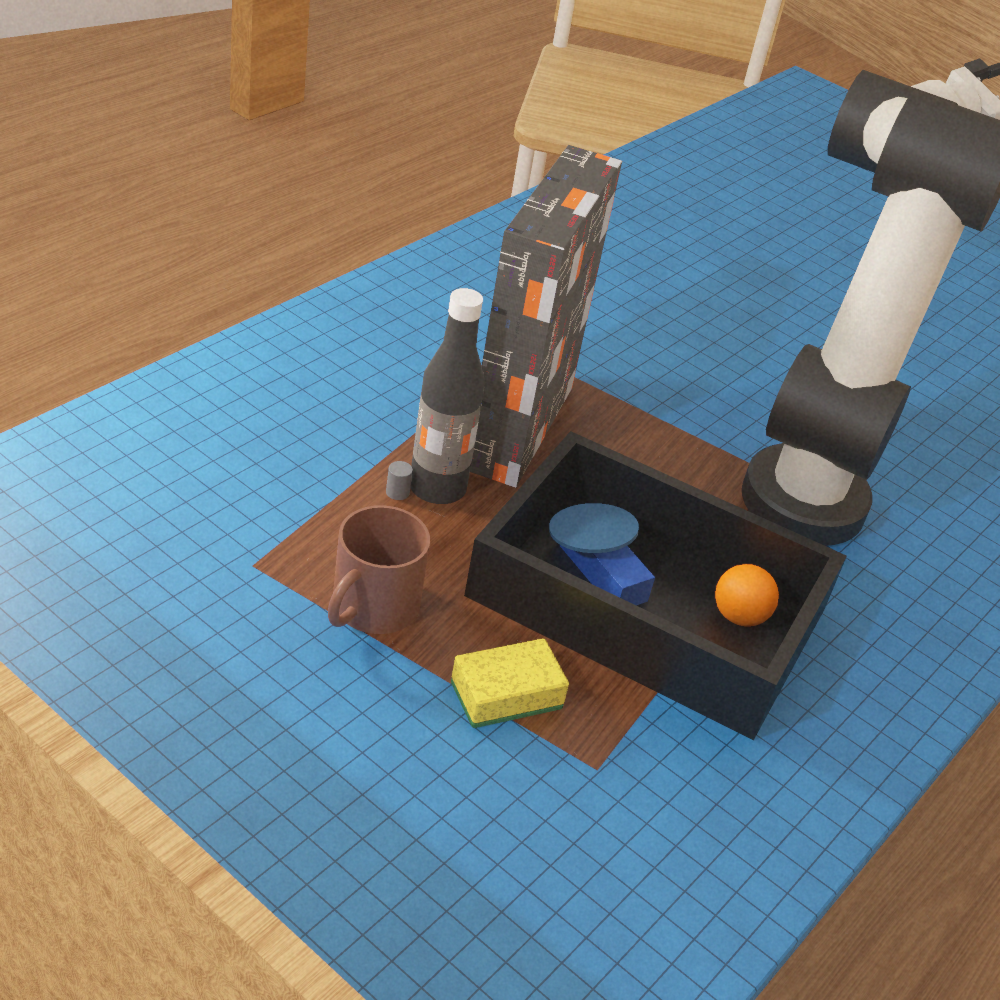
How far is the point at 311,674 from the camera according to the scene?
126.3 centimetres

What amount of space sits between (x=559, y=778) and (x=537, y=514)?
0.304 metres

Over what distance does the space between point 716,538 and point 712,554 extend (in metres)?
0.021

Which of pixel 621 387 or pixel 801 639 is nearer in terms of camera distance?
pixel 801 639

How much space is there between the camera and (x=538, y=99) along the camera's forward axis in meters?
2.608

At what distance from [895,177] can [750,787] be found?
23.25 inches

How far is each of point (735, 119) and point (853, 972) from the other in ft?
4.142

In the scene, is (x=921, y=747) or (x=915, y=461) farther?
(x=915, y=461)

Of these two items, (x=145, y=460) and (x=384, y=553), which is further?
(x=145, y=460)

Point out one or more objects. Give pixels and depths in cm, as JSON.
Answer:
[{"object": "bottle", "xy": [450, 406], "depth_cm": 137.3}, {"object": "sponge", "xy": [509, 682], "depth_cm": 124.2}]

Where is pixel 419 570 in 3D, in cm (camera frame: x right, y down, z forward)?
(-7.2, 6.3, 128.2)

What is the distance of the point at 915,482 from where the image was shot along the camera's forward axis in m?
1.598

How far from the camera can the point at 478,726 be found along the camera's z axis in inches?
48.93

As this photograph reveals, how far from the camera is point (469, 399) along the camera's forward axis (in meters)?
1.373

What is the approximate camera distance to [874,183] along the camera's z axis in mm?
1383

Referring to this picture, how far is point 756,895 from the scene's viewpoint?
1.157m

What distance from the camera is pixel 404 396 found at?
5.187 feet

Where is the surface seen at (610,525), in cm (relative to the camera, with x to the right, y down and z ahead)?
(10.7, 2.5, 138.9)
